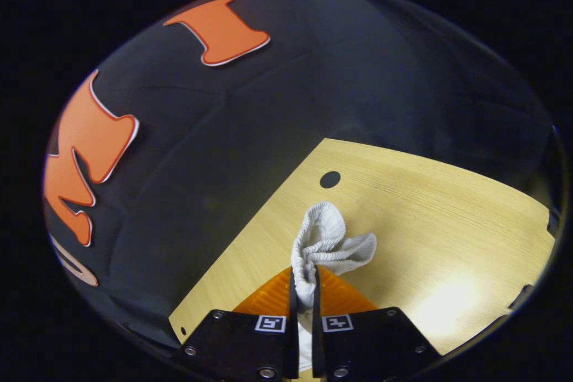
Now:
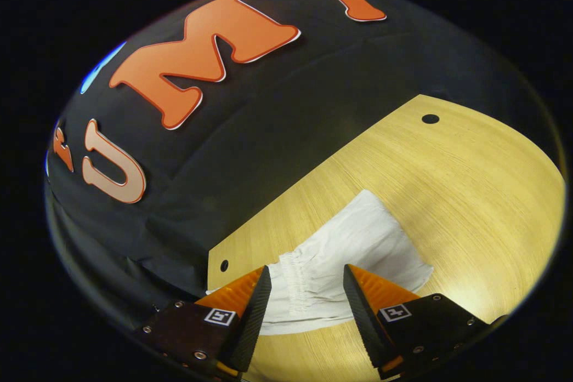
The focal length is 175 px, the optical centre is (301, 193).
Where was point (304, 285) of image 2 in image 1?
hidden
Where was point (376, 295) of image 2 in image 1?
on the gripper
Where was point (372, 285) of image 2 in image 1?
on the gripper
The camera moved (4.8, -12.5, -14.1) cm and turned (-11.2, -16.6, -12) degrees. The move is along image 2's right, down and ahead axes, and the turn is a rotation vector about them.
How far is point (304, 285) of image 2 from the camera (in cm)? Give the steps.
In image 1: hidden, so can't triangulate
Depth by eye ≈ 31.2 cm
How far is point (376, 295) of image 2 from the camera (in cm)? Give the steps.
In image 1: it moves with the camera, so can't triangulate
Depth by eye ≈ 8.6 cm
